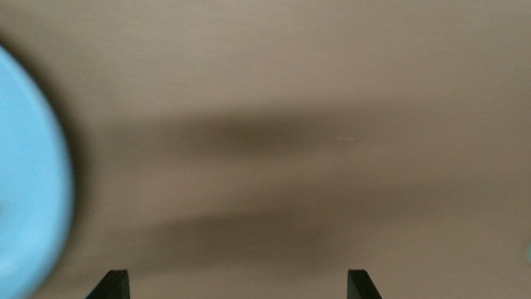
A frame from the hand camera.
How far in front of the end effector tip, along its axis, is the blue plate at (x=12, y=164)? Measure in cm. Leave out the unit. 5.8
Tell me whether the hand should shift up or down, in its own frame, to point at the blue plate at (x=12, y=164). up
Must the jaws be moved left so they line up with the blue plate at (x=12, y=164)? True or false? True
